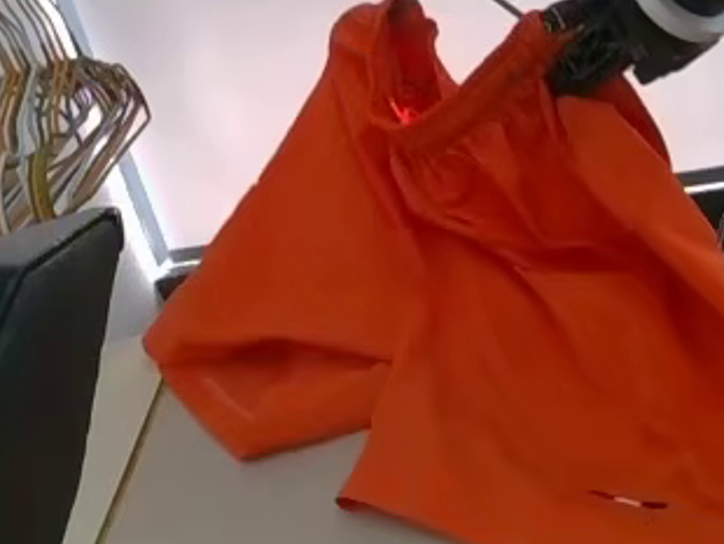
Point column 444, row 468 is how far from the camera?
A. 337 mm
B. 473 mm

B. 473 mm

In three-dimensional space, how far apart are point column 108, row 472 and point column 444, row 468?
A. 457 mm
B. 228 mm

B. 228 mm

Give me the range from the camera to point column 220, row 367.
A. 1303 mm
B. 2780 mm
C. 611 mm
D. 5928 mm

C. 611 mm

